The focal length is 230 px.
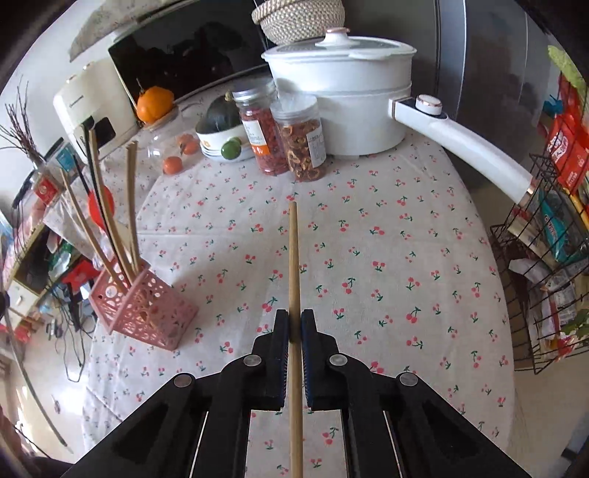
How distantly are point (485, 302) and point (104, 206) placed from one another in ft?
1.208

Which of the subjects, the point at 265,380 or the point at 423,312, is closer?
the point at 265,380

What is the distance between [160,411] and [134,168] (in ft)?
0.430

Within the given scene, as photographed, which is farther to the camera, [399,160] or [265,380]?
[399,160]

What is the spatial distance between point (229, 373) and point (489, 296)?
0.871 ft

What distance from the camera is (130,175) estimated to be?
105 millimetres

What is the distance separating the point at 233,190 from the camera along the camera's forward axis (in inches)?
13.35

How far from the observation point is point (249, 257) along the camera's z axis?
27.2cm

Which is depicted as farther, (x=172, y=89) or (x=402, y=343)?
(x=172, y=89)

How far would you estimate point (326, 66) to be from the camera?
0.630 ft

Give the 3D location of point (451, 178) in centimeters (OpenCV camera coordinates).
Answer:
(24.1, -12.6, 27.6)

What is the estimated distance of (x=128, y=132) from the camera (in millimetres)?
426

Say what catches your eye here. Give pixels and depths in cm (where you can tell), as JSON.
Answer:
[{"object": "pink perforated holder", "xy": [147, 313], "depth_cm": 18.1}, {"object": "long handle", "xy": [471, 146], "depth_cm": 17.3}, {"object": "white electric pot", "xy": [342, 92], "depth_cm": 22.0}, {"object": "squash", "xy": [220, 124], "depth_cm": 32.7}, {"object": "cherry-print tablecloth", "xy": [387, 239], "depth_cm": 24.8}, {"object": "wire rack", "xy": [544, 257]}]

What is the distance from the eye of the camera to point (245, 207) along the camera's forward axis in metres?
0.314

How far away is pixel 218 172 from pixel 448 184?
386mm

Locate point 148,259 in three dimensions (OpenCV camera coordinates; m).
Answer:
(-0.232, 0.001, 0.304)

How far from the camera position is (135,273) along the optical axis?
0.163 metres

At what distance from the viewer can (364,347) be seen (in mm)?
197
